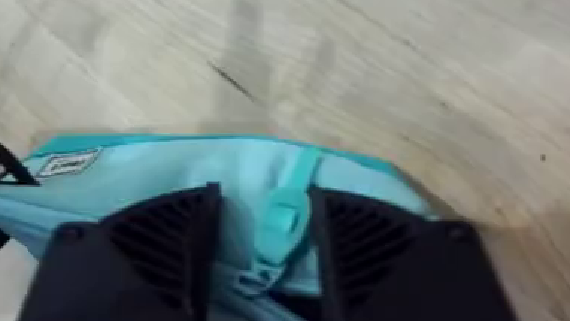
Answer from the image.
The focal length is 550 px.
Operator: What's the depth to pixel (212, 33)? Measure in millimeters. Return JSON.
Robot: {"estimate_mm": 299}
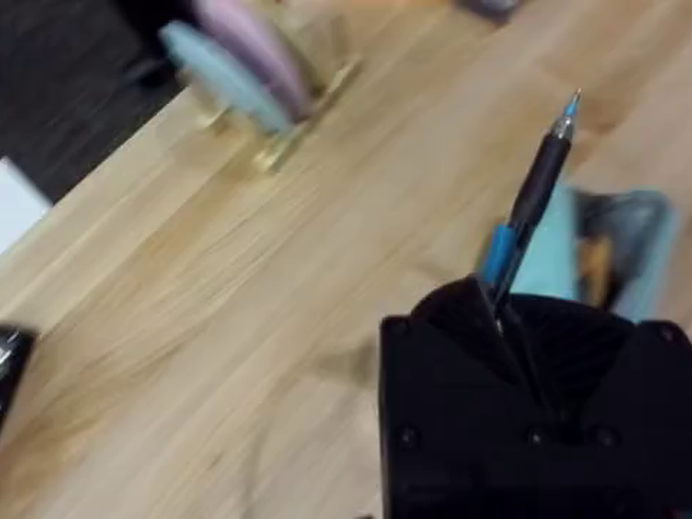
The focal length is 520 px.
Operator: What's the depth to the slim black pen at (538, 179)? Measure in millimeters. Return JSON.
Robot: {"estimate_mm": 190}
